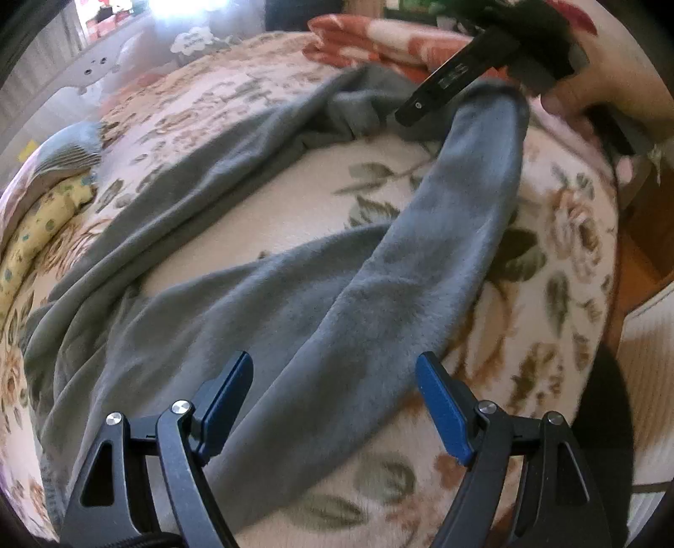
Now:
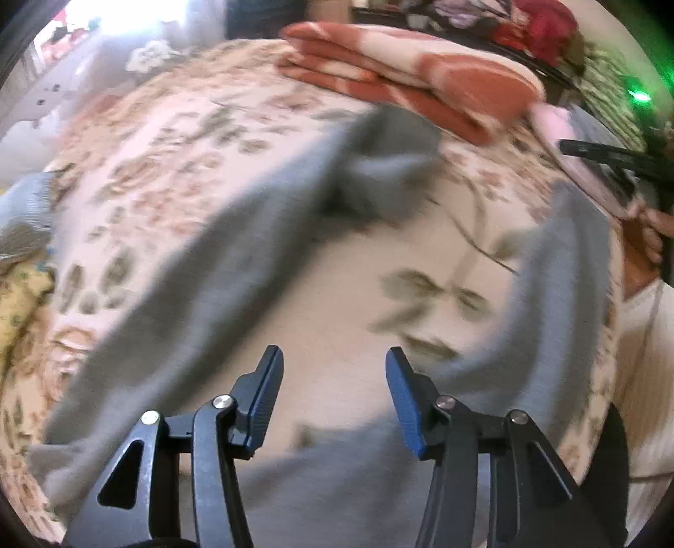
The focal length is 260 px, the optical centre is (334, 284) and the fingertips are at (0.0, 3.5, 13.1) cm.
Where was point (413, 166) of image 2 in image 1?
[381, 96]
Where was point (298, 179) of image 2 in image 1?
[293, 103]
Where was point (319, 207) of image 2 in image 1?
[309, 122]
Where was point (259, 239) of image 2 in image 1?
[260, 136]
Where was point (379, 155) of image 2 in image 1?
[358, 93]
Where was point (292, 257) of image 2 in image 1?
[289, 155]
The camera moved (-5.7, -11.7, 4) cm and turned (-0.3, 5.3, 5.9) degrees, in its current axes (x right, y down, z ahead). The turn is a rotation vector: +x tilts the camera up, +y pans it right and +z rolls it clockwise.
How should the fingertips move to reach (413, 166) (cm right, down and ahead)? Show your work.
In image 1: (381, 96)
Lens distortion: noticeable, but triangulation still works here
Without the rotation = (381, 96) rotated by (0.3, -5.3, -5.9) degrees = (337, 93)
Disparity in x = 337 − 413 = -76 px
Pixels from centre = 337 − 334 = 3 px
Depth = (focal length × move right − pixels from centre × move ahead) / disparity = (260 × (-5.7) − 3 × 4) / (-76) = (-1482 − 12) / (-76) = -1494 / (-76) = 19.7 cm
Right of the camera ≈ 6.6 cm
Down from the camera ≈ -10.1 cm
Offset = (right, down, depth) − fingertips = (6.6, -10.1, 19.7) − (0.0, 3.5, 13.1) = (6.6, -13.6, 6.6) cm
Between the fingers? no
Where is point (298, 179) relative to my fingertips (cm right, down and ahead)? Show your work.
In image 1: (293, 103)
Lens distortion: too large to triangulate
Depth ≈ 19.5 cm
Right of the camera ≈ -2.9 cm
Down from the camera ≈ -8.4 cm
Offset = (right, down, depth) − fingertips = (-2.9, -8.4, 19.5) − (0.0, 3.5, 13.1) = (-2.9, -11.9, 6.4) cm
Between the fingers? no
